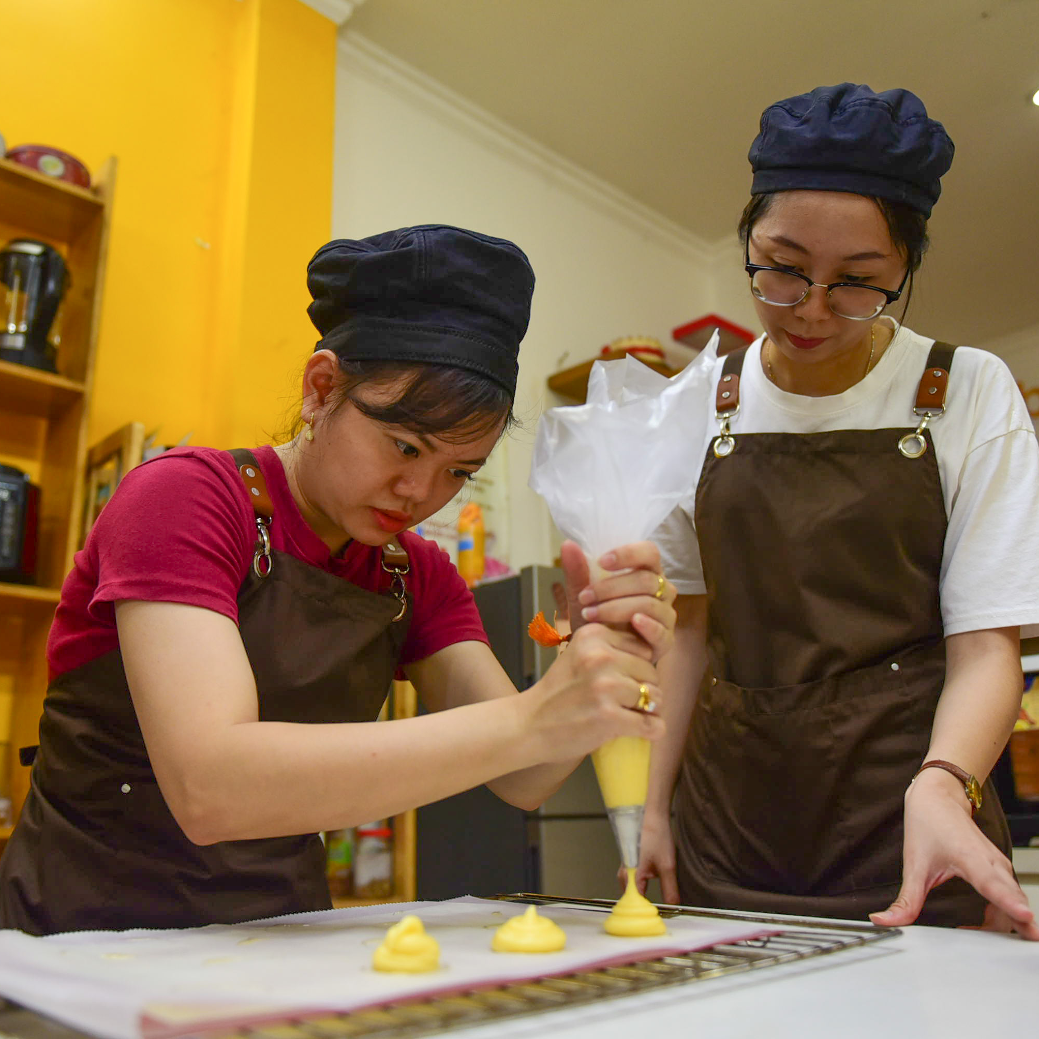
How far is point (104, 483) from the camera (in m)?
2.38
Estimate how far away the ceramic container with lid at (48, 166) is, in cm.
248.6
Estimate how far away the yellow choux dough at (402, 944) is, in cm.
69.0
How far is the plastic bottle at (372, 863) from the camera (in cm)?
263.3
